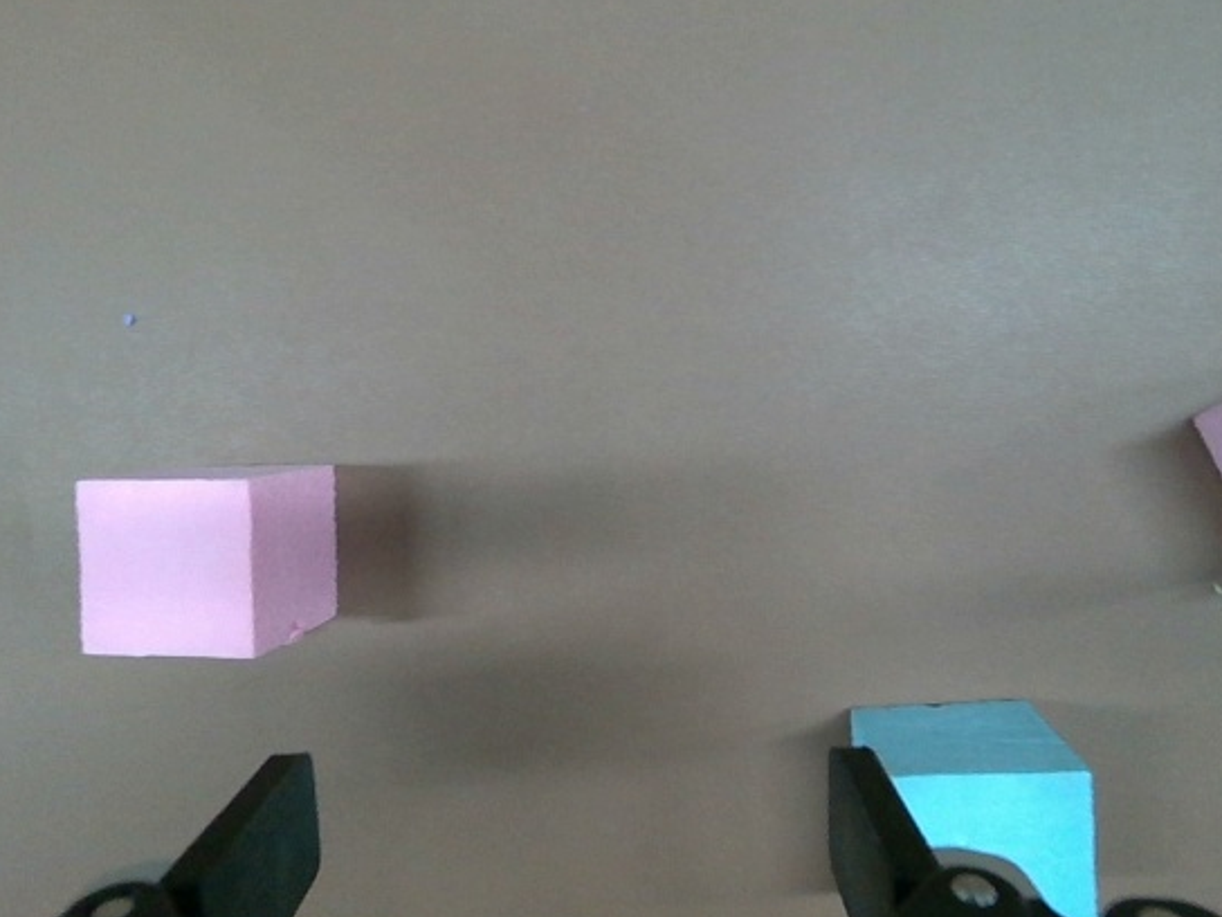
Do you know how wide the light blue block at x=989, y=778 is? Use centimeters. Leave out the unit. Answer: 8.3
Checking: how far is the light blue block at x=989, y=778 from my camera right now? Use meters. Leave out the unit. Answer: 0.258
